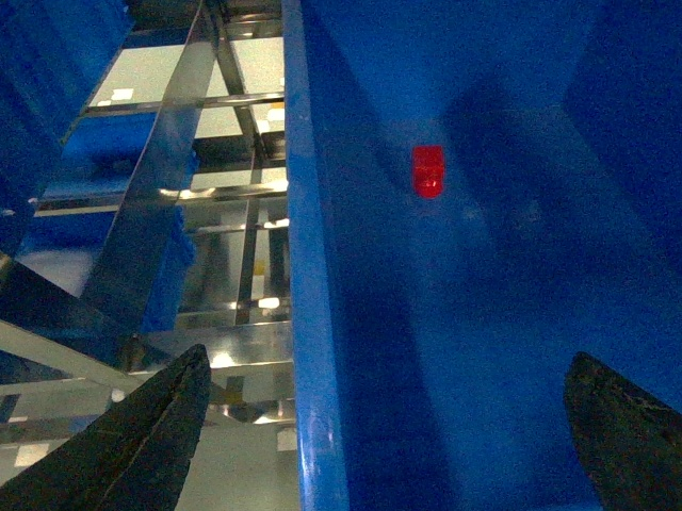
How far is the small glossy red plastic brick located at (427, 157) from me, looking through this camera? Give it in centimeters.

46.0 cm.

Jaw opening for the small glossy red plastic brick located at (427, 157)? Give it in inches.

1.3 in.

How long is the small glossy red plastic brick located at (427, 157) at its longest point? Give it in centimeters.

5.8 cm.

